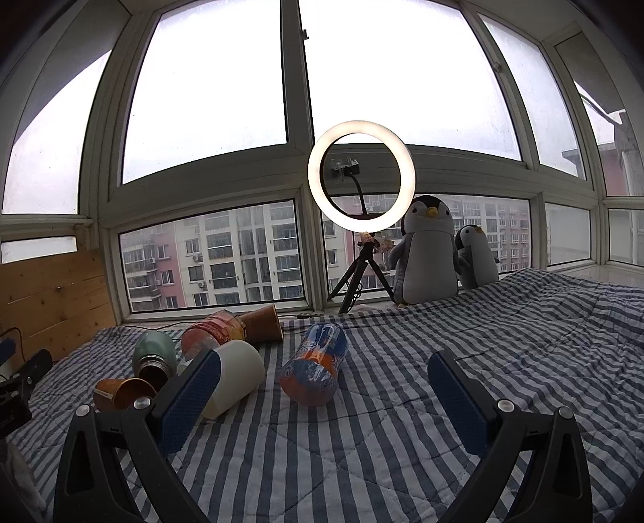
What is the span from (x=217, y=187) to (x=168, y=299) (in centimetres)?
39.3

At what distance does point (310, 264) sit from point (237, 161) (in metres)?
0.341

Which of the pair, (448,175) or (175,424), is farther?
(448,175)

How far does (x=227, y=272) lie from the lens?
0.692 meters

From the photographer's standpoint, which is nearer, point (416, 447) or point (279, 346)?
point (416, 447)

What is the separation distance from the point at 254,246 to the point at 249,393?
1.551 ft

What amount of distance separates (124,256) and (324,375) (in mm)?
809

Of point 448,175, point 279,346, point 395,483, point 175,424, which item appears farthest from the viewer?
point 448,175

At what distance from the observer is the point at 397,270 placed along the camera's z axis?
2.079 ft

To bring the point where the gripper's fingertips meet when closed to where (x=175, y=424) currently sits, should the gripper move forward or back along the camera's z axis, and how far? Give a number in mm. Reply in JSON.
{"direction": "back", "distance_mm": 67}

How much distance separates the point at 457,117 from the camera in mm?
633

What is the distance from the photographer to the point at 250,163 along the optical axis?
580 mm

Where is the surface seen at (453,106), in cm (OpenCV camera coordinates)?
(46.0, -60.8, 62.5)

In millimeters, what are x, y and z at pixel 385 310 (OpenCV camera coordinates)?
(137, 68, 531)

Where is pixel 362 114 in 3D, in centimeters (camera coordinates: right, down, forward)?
(11.8, -49.1, 61.8)

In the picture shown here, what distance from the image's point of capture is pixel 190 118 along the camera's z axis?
1.840ft

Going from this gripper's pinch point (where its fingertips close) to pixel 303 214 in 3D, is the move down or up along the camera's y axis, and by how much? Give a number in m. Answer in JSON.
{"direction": "up", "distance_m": 0.204}

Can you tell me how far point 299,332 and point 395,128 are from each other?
64.1cm

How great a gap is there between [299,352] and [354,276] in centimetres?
31.7

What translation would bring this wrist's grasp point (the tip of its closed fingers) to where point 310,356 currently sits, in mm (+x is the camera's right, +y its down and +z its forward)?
(-14, 47, 133)

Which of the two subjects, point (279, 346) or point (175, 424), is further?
point (279, 346)

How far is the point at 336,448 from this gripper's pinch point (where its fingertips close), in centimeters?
13.4

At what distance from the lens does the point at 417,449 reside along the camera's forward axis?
171 mm

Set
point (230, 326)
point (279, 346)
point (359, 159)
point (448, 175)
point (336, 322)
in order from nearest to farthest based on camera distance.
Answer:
1. point (230, 326)
2. point (279, 346)
3. point (336, 322)
4. point (359, 159)
5. point (448, 175)

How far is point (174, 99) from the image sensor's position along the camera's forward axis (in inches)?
21.22

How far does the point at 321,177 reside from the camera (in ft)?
1.811

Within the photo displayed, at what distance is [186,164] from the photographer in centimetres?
56.7
